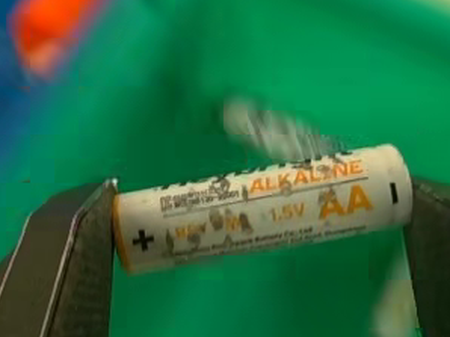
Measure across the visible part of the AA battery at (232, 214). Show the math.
Actual size ~ 4.8 cm
Edge pixels: (114, 236), (411, 182)
Apparent size = sqrt((411 - 114)**2 + (236 - 182)**2) = 302 px
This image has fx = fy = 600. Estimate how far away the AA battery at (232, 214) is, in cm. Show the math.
Depth = focal length * actual size / apparent size = 600 * 4.8 / 302 = 9.5 cm
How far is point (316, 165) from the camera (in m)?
0.10
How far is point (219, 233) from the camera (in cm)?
9.4
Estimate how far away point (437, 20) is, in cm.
13.7
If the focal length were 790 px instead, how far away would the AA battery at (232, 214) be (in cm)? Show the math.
Depth = focal length * actual size / apparent size = 790 * 4.8 / 302 = 12.6 cm
